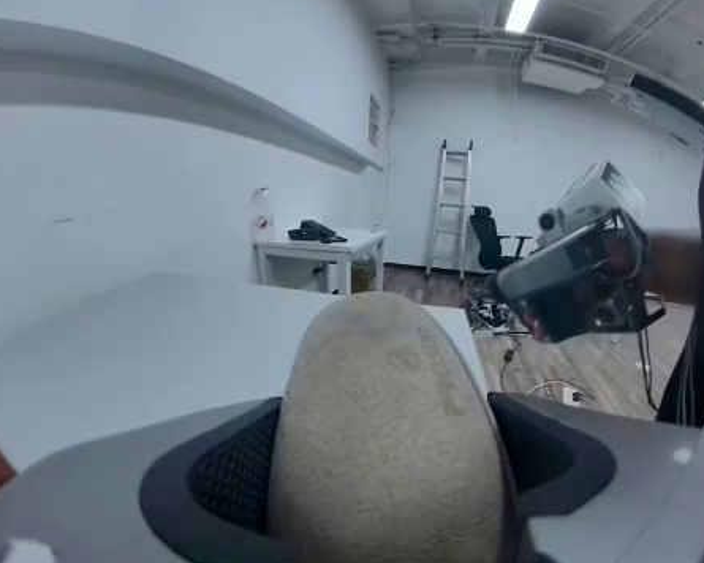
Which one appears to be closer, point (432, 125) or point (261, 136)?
point (261, 136)

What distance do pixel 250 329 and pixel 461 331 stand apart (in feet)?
1.241

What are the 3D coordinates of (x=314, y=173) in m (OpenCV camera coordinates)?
(-0.301, -0.814, 1.739)

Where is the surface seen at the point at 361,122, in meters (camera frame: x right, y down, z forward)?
(0.047, -1.531, 2.073)

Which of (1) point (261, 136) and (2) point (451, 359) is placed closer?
(2) point (451, 359)

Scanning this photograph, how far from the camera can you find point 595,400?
86.6 cm

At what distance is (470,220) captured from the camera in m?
2.598

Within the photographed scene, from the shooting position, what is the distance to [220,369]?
12.54 inches

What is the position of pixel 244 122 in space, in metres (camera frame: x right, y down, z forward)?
(-0.554, -0.778, 1.043)

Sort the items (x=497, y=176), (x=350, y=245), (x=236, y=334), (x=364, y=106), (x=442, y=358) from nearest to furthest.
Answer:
(x=442, y=358) < (x=236, y=334) < (x=350, y=245) < (x=364, y=106) < (x=497, y=176)

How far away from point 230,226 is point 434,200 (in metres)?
2.645

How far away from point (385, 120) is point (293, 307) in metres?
3.133

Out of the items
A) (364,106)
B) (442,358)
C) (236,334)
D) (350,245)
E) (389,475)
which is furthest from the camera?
(364,106)

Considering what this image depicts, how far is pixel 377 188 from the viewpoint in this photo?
3.091 meters

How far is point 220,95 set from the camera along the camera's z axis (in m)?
0.849

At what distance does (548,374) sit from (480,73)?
3.608 m

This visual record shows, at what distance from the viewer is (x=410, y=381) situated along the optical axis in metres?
0.073

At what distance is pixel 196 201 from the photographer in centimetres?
91.5

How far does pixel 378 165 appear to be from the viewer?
2780 millimetres

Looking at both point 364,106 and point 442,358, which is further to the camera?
point 364,106

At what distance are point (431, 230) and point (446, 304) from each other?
1.276 m

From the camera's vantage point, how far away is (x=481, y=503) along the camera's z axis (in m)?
0.047

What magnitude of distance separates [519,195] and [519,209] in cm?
19.0
